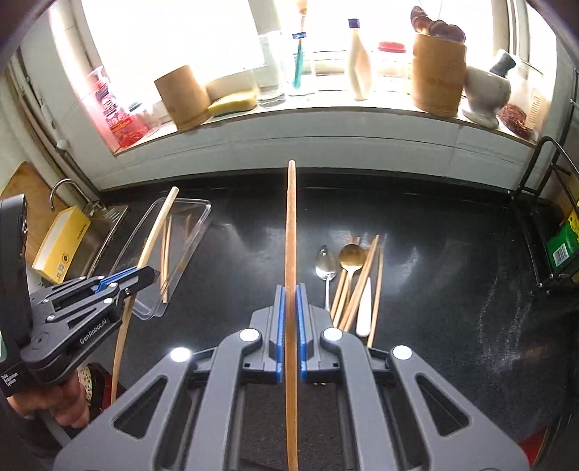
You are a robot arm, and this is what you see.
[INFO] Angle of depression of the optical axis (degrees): 53°
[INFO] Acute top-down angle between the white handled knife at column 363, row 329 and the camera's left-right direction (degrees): 82°
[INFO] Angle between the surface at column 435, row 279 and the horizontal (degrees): 0°
